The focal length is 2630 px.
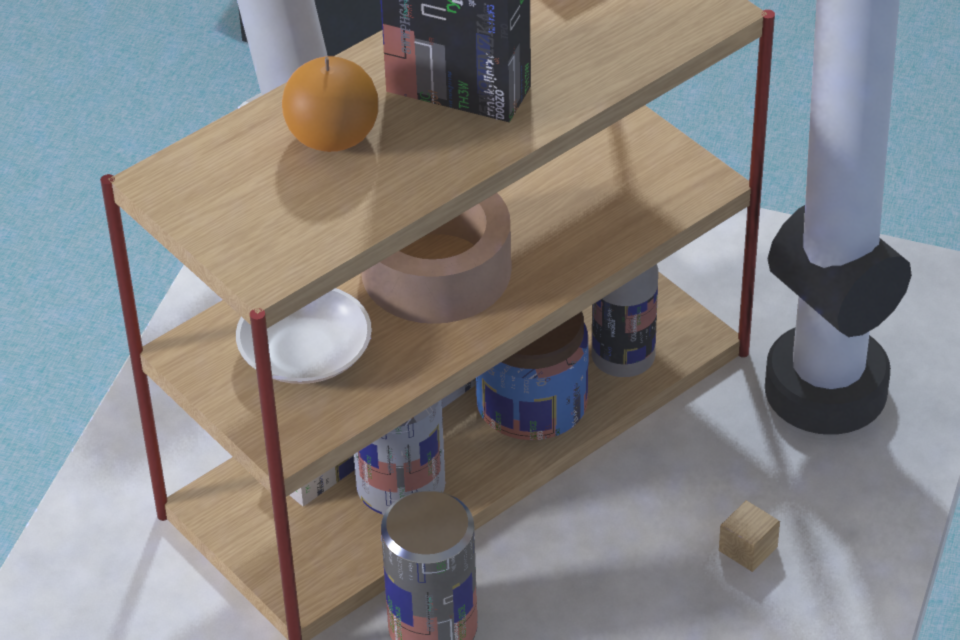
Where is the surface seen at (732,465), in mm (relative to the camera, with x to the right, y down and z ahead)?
(197, 113, 2046)

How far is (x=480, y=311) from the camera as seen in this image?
1908 mm

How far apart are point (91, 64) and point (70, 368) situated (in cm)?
57.6

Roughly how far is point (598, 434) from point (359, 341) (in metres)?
0.261

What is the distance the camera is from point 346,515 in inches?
78.54

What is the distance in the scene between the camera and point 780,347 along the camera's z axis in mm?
2085

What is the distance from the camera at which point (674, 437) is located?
6.782 ft

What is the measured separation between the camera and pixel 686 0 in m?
1.890

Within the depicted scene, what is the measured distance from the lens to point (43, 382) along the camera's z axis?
3.199 meters

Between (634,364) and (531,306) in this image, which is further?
(634,364)

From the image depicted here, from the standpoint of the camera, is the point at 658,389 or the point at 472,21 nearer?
the point at 472,21

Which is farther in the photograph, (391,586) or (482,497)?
(482,497)

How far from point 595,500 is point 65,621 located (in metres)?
0.413

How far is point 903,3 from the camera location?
3.672 m

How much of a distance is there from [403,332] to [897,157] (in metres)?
1.682

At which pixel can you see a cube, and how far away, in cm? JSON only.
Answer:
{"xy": [749, 536], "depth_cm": 195.4}

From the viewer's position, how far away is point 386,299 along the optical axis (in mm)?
1902

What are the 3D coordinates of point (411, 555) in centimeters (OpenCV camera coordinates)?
(-4.8, 16.5, 183.4)
